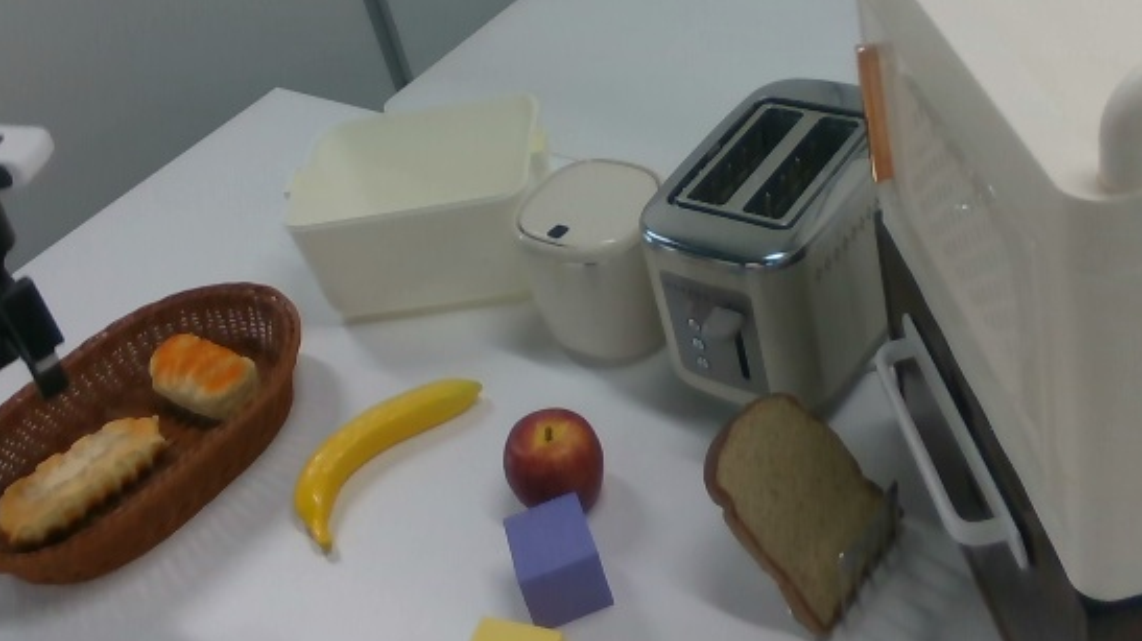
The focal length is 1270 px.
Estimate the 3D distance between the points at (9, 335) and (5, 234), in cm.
7.7
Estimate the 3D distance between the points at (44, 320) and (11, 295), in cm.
3.2
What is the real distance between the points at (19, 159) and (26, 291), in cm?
10.2
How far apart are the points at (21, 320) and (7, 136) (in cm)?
13.8
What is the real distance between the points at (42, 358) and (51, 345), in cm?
2.2
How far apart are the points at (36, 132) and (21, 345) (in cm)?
16.4
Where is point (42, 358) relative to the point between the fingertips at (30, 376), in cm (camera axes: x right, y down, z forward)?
3.4, -2.4, -5.4
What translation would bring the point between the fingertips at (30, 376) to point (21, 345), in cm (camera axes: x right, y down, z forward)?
2.1, -3.5, -6.1
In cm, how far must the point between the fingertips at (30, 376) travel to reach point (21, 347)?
7.4
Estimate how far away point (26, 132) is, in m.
0.96
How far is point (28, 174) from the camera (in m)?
0.93
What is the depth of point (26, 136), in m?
0.95
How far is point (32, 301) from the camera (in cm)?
95.3
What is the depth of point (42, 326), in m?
0.97
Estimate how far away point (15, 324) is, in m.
0.94
